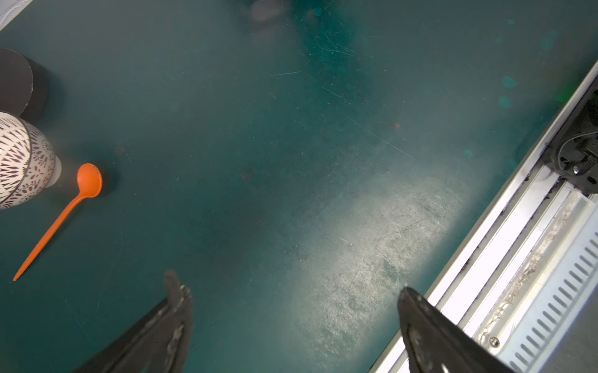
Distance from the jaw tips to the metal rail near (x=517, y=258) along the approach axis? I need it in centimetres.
11.9 centimeters.

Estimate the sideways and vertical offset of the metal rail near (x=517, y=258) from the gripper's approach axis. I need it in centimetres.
Move the gripper 26.3 centimeters to the right and 10.2 centimeters down.

